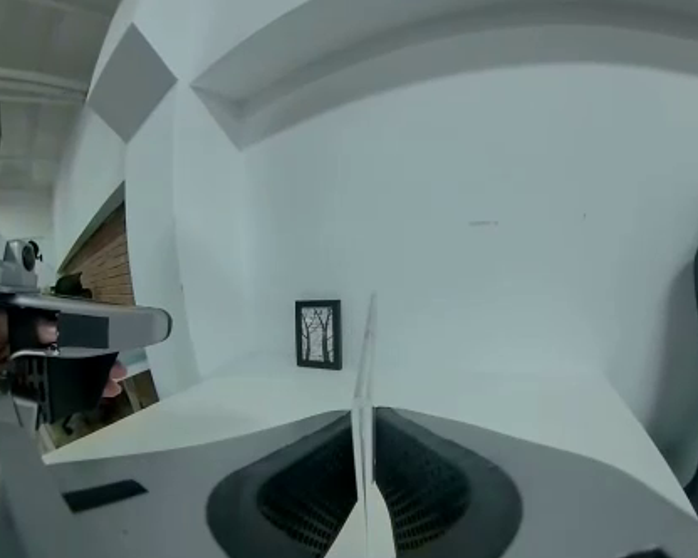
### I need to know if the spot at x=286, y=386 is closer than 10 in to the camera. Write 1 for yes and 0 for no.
0

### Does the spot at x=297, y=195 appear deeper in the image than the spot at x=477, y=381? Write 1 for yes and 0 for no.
1

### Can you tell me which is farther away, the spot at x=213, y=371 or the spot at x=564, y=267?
The spot at x=213, y=371.

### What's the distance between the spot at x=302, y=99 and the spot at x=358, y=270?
17.1 in.

